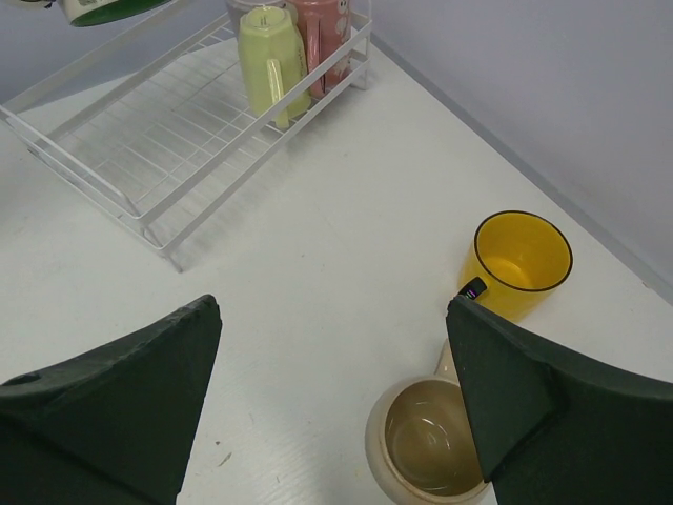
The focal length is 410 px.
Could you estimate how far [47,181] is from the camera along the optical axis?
1.797 ft

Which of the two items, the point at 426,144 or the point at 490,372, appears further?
the point at 426,144

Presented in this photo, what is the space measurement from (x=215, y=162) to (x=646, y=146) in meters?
0.44

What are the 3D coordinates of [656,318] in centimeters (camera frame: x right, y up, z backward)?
(33.7, -6.6, -42.8)

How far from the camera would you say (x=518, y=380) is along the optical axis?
9.2 cm

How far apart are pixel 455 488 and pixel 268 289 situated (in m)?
0.26

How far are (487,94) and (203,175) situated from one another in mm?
405

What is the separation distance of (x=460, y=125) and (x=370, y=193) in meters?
0.18

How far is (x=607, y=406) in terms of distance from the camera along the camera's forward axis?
0.06 metres

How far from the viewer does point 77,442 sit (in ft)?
0.22

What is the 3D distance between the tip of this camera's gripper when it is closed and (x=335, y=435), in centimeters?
26.9

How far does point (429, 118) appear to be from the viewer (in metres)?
0.59

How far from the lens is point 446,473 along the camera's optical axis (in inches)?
13.72

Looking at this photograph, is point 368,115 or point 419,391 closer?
point 419,391

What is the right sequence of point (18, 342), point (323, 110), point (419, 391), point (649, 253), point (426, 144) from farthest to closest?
point (323, 110), point (426, 144), point (649, 253), point (18, 342), point (419, 391)

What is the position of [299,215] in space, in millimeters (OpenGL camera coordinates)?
(-48, 50, -508)

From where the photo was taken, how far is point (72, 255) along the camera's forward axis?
19.07 inches

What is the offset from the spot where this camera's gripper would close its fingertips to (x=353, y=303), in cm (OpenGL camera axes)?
(1.8, -3.4, -29.4)

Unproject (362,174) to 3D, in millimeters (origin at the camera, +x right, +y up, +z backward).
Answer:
(32, 107, -540)

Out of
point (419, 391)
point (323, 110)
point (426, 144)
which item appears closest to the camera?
point (419, 391)

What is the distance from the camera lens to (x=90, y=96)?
642 millimetres

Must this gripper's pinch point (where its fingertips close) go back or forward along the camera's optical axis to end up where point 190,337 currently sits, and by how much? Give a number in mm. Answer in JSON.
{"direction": "back", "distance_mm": 31}

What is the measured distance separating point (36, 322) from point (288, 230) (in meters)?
0.29

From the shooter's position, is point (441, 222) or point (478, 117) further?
point (478, 117)

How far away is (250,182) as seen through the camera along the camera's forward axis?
1.760 feet

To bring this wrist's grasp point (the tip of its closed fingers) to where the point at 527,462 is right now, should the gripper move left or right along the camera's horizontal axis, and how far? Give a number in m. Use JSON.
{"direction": "right", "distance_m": 0.043}

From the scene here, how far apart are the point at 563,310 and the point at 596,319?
0.03 metres
